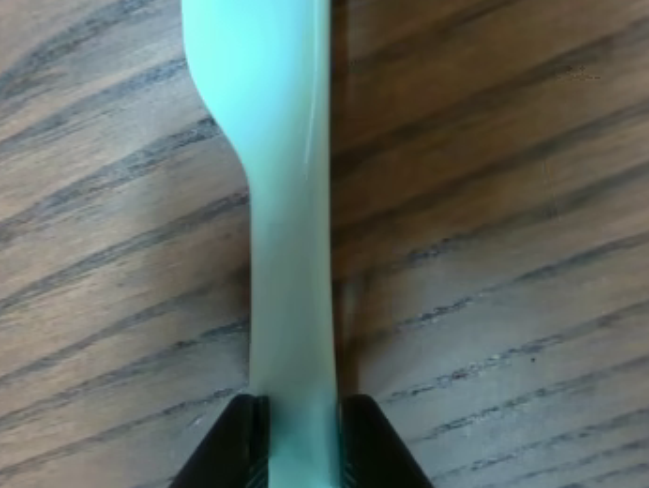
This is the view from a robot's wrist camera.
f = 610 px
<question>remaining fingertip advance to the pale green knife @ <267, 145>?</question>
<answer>1.0 cm.</answer>
